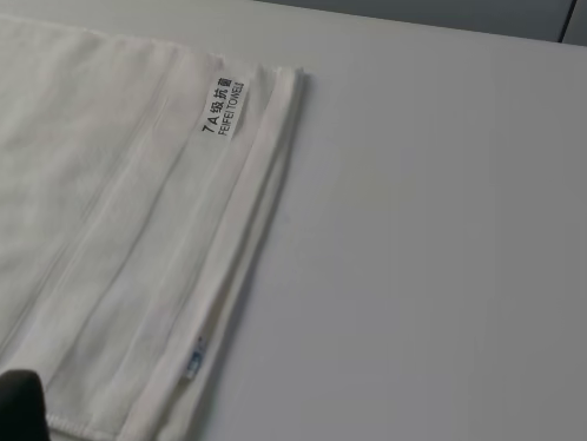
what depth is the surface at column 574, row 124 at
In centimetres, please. 55.9 cm
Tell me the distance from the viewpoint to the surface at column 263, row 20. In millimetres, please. 628 mm
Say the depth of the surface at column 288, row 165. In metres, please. 0.515 m
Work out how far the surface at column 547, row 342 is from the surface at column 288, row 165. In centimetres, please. 20.9 cm
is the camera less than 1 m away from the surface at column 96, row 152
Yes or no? yes
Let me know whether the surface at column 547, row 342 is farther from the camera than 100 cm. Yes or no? no
